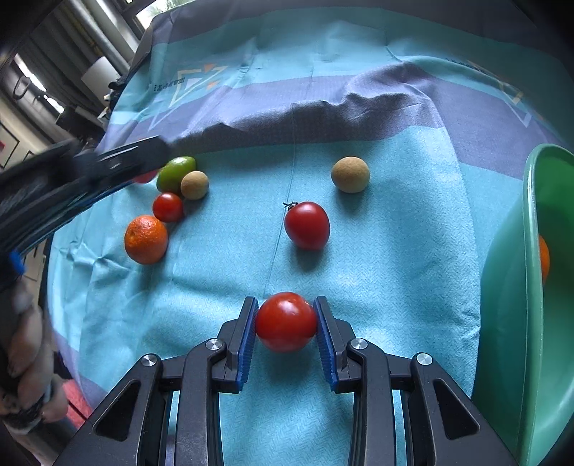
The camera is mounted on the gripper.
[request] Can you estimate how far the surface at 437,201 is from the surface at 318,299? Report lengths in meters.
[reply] 0.087 m
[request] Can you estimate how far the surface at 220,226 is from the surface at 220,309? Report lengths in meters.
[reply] 0.066 m
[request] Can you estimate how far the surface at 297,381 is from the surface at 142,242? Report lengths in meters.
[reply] 0.151 m
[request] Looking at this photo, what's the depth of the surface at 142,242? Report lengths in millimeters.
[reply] 150 mm
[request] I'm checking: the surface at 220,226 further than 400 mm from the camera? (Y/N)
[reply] N
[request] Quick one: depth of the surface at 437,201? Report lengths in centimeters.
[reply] 10.1 cm
